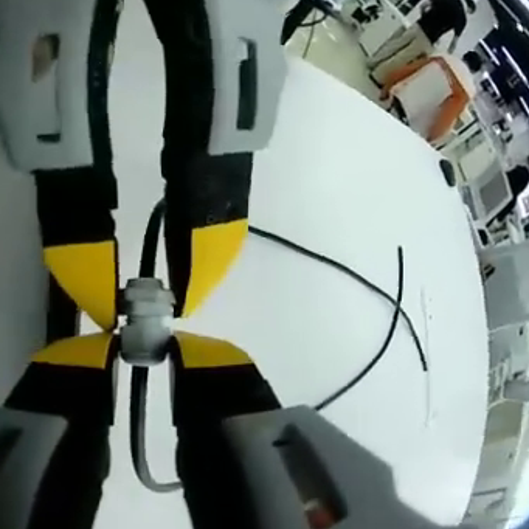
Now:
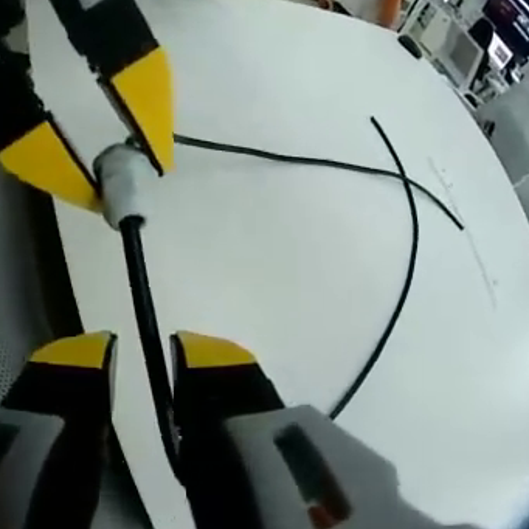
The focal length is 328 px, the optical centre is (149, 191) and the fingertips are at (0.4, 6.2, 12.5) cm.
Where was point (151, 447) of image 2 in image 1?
[123, 460]
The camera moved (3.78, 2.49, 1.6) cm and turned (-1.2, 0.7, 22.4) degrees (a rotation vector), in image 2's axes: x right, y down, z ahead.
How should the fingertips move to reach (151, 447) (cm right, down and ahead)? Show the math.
Same point in image 1: (123, 460)
Lens distortion: too large to triangulate
Estimated depth: about 16.5 cm
Right of the camera: about 0.1 cm
Down from the camera: about 16.6 cm
From the fingertips = (right, down, depth) - fingertips = (0.1, 16.6, 16.5) - (0.4, 6.2, 12.5) = (-0.3, 10.4, 4.0) cm
Is that point where the fingertips would close? no
